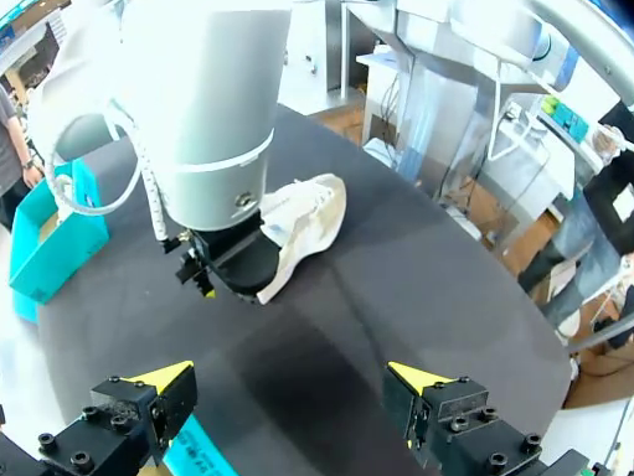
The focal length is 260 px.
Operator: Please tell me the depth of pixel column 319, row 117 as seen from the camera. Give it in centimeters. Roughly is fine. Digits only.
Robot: 199
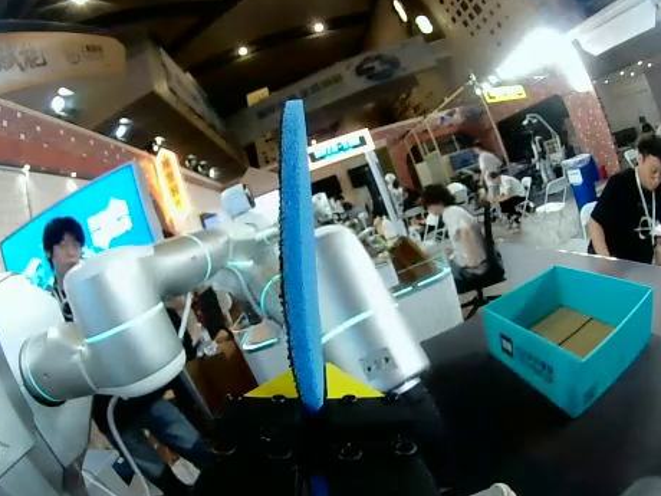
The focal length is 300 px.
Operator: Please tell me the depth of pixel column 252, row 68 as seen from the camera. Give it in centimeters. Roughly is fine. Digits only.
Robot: 566
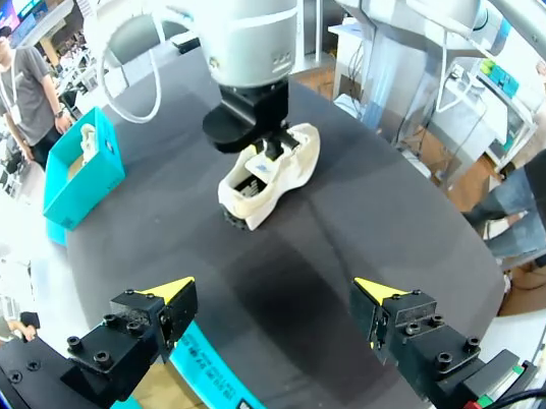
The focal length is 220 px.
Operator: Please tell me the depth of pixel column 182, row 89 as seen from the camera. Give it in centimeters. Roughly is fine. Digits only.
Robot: 71
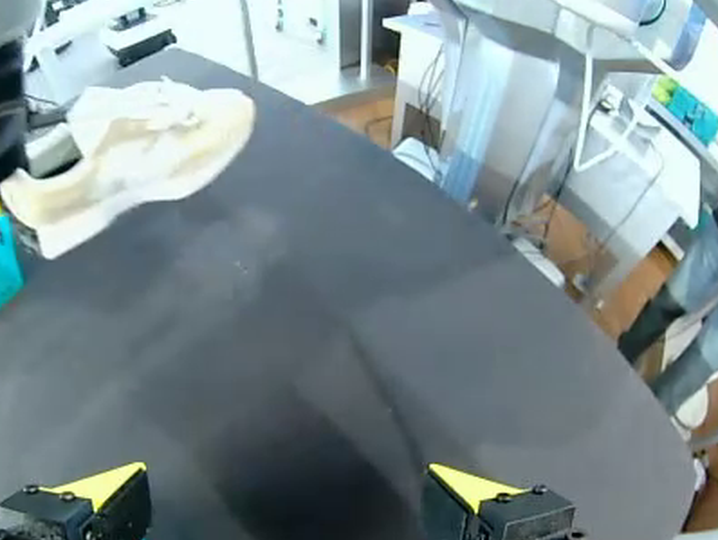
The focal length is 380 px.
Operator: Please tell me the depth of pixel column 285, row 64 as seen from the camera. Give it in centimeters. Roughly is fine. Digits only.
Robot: 231
